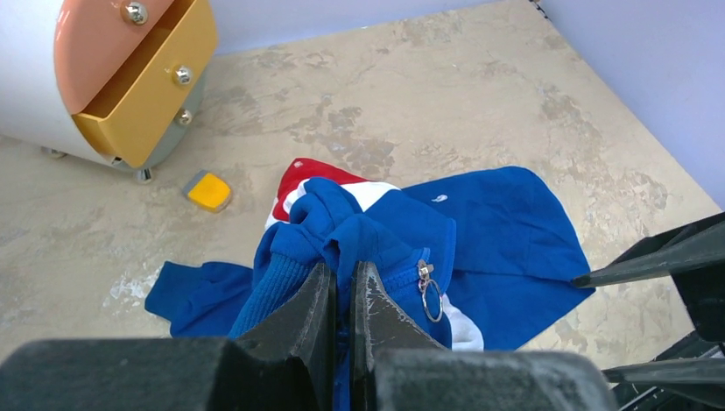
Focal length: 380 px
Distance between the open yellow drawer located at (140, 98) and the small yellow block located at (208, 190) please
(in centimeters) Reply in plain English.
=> roughly 14.6 centimeters
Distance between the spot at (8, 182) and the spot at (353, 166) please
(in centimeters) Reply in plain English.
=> roughly 45.0 centimeters
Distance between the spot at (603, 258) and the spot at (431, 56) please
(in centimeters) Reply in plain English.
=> roughly 45.3 centimeters
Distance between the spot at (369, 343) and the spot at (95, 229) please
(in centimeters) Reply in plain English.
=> roughly 55.4 centimeters
